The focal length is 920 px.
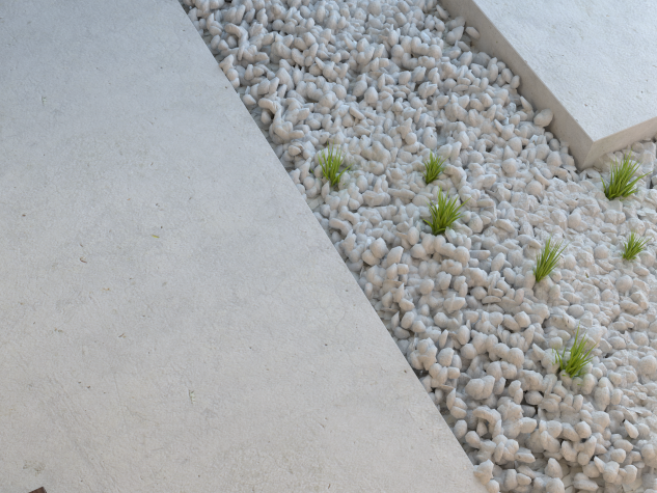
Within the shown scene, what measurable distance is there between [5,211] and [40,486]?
2.26 feet

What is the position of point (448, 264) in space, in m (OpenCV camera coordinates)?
(0.28, 0.04, 2.11)

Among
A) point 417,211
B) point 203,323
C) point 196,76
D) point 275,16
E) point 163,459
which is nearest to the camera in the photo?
point 163,459

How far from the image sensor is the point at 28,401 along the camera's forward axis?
1.86 m

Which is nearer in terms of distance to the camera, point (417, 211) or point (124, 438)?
point (124, 438)

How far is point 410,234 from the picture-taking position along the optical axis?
2137 mm

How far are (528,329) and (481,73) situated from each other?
81 centimetres

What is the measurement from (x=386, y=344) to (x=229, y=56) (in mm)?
912

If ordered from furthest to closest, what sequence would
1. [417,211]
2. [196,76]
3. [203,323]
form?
[196,76] > [417,211] > [203,323]

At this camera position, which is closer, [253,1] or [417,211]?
[417,211]

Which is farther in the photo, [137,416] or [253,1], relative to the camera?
[253,1]

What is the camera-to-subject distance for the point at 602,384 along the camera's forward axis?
1953 mm

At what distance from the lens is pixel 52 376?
1893 mm

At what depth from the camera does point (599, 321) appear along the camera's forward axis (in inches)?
82.1

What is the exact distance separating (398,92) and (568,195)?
522mm

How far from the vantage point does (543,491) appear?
1.84 meters

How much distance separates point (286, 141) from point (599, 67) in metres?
0.84

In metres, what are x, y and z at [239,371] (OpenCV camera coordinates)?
(-0.19, 0.26, 1.93)

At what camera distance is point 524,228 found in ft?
7.26

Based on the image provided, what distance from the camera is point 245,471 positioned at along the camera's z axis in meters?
1.80

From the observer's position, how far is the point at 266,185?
2222mm

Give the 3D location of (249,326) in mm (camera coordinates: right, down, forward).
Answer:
(-172, 175, 1995)

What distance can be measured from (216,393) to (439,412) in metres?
0.47
